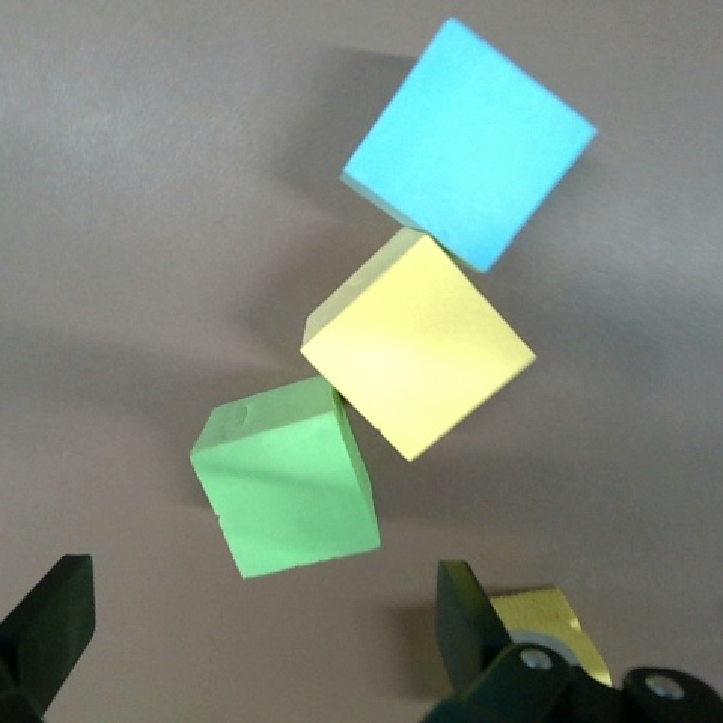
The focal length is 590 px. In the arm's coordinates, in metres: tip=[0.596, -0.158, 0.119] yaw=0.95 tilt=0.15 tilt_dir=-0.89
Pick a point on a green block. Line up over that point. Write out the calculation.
Green block: pixel (285, 476)
Going straight down, the gripper lands at: (283, 488)
Offset right in the picture ≈ 0.001 m
Offset up in the picture ≈ 0.006 m
Picture right, in the arm's axes = (cos(yaw), sin(yaw)) = (cos(0.95), sin(0.95)) = (0.582, 0.813)
Picture up, in the arm's axes = (-sin(yaw), cos(yaw)) = (-0.813, 0.582)
Move = offset right · picture right + offset up · picture up = 0.001 · (0.582, 0.813) + 0.006 · (-0.813, 0.582) = (-0.004, 0.004) m
New position = tip + move = (0.596, -0.158) + (-0.004, 0.004) = (0.592, -0.154) m
Distance to move = √((-0.004)² + 0.004²) = 0.006 m
Lined up already (within 0.02 m)? 0.006 < 0.02, so yes
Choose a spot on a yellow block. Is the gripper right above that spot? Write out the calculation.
Yellow block: pixel (419, 342)
Going straight down, the gripper lands at: (283, 488)
Offset right in the picture ≈ 0.051 m
Offset up in the picture ≈ 0.058 m
Picture right, in the arm's axes = (cos(yaw), sin(yaw)) = (cos(0.95), sin(0.95)) = (0.582, 0.813)
Picture up, in the arm's axes = (-sin(yaw), cos(yaw)) = (-0.813, 0.582)
Move = offset right · picture right + offset up · picture up = 0.051 · (0.582, 0.813) + 0.058 · (-0.813, 0.582) = (-0.017, 0.075) m
New position = tip + move = (0.596, -0.158) + (-0.017, 0.075) = (0.579, -0.083) m
Distance to move = √((-0.017)² + 0.075²) = 0.077 m
Lined up (within 0.02 m)? 0.077 ≥ 0.02, so no
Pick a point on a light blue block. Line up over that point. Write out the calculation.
Light blue block: pixel (470, 139)
Going straight down, the gripper lands at: (283, 488)
Offset right in the picture ≈ 0.065 m
Offset up in the picture ≈ 0.127 m
Picture right, in the arm's axes = (cos(yaw), sin(yaw)) = (cos(0.95), sin(0.95)) = (0.582, 0.813)
Picture up, in the arm's axes = (-sin(yaw), cos(yaw)) = (-0.813, 0.582)
Move = offset right · picture right + offset up · picture up = 0.065 · (0.582, 0.813) + 0.127 · (-0.813, 0.582) = (-0.065, 0.127) m
New position = tip + move = (0.596, -0.158) + (-0.065, 0.127) = (0.531, -0.031) m
Distance to move = √((-0.065)² + 0.127²) = 0.143 m
Lined up already (within 0.02 m)? 0.143 ≥ 0.02, so no
